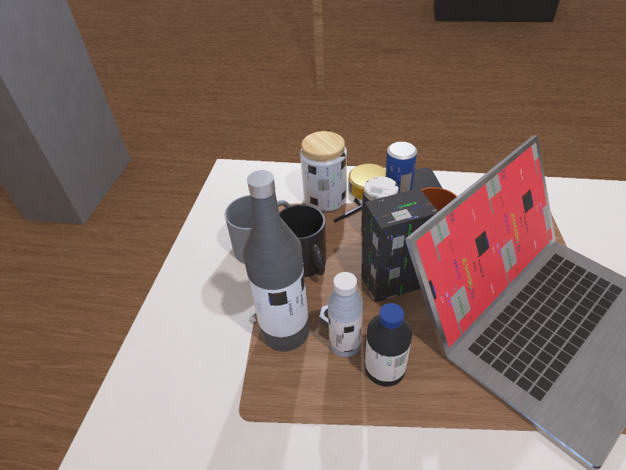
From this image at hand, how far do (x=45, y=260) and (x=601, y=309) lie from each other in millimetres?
1878

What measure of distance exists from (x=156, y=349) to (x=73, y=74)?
5.110 feet

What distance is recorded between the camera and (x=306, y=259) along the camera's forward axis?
30.01 inches

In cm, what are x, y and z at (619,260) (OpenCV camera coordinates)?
(52.9, 4.4, 78.8)

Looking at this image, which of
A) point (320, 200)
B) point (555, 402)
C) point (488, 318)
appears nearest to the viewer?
point (555, 402)

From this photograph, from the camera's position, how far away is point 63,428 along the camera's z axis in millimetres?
1334

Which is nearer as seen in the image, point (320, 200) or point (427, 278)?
point (427, 278)

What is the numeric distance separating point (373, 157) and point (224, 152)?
74.5 centimetres

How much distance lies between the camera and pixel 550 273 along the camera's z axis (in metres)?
0.76

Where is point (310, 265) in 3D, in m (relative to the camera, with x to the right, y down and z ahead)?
(-0.005, 0.051, 0.774)

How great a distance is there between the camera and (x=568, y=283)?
74.0cm

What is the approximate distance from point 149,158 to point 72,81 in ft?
1.77

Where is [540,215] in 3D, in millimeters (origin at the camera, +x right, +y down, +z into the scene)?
(382, -34, 766)

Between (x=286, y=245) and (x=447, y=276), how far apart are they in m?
0.24

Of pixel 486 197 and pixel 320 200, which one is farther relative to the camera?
pixel 320 200

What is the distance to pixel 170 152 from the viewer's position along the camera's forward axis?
2.32 metres

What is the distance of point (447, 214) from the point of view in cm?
62.2

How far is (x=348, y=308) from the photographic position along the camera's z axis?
0.60 meters

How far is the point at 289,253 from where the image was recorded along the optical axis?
22.16 inches

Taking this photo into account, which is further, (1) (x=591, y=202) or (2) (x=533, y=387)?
(1) (x=591, y=202)

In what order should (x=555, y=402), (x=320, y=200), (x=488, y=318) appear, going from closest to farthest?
(x=555, y=402) < (x=488, y=318) < (x=320, y=200)

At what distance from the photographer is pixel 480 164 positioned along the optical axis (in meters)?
2.12

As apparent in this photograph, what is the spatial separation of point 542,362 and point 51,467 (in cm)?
129.6
